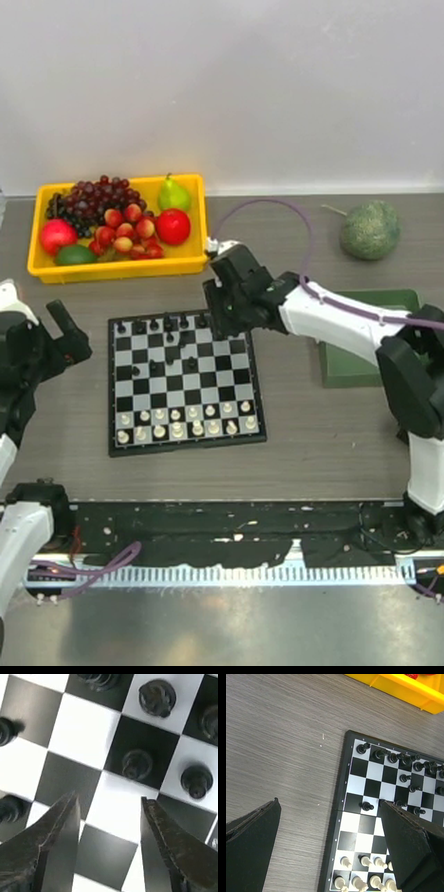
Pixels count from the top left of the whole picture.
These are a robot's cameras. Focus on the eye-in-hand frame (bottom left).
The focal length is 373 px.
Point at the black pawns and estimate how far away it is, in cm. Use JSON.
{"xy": [138, 762], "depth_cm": 18.6}
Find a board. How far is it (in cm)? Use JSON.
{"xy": [86, 732], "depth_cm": 19.0}
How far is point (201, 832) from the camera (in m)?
0.190
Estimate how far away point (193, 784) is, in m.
0.170
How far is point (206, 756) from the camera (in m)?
0.181
